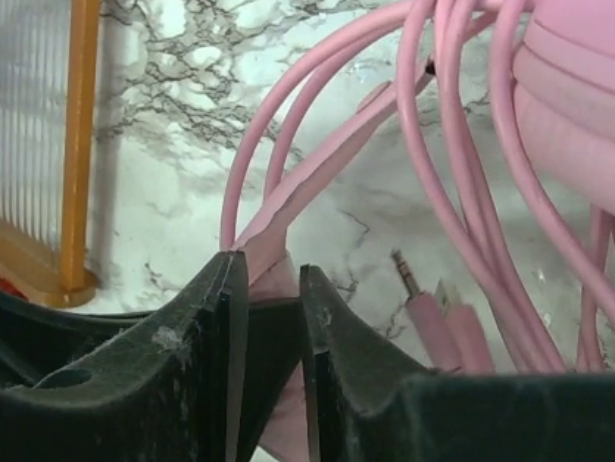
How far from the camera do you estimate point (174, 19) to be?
11.67 inches

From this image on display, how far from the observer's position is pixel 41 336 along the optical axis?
151mm

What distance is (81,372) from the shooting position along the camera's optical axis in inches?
3.22

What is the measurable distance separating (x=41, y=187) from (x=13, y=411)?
39.3 cm

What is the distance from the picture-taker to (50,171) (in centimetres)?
38.4

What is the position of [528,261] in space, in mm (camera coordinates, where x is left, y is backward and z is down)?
(-81, -215, 11)

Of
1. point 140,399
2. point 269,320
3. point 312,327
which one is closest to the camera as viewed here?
point 140,399

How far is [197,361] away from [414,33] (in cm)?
8.4

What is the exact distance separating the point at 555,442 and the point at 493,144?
0.193m

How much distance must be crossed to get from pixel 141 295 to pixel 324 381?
0.293 metres

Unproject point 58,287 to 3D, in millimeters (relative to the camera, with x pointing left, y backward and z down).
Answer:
(159, -363, 36)

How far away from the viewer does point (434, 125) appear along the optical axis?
224 millimetres

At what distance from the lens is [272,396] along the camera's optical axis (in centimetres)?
19.3

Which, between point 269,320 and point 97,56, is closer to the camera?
point 269,320

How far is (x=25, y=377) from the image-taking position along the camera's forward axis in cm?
14.5

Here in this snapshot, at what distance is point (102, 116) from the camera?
1.153 ft

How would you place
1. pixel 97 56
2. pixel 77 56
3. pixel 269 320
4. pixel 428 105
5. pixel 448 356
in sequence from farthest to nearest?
pixel 97 56
pixel 77 56
pixel 428 105
pixel 269 320
pixel 448 356

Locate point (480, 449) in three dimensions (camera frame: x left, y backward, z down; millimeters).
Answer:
(-9, -32, 12)

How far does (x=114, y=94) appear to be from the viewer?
339 mm

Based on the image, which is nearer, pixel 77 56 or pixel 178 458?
pixel 178 458

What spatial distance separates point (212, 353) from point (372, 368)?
0.043 m

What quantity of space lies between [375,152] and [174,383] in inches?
6.92
